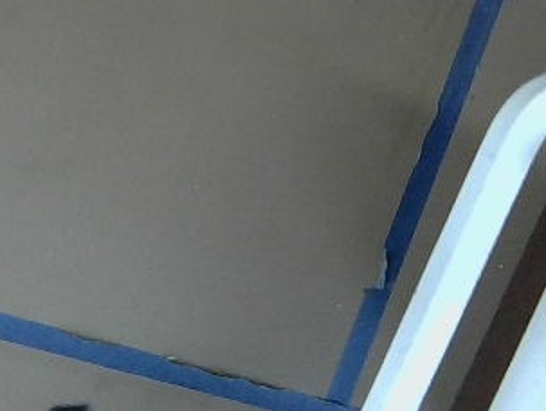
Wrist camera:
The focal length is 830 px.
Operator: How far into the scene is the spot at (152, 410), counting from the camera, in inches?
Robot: Around 13.2 inches.
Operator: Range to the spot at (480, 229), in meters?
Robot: 0.174 meters from the camera.
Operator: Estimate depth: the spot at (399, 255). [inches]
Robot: Its depth is about 13.0 inches.
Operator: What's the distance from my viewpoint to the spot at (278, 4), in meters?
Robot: About 0.296 meters.
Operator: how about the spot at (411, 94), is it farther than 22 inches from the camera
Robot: No.
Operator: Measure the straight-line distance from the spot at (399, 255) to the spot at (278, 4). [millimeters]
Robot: I'd say 109 millimeters.
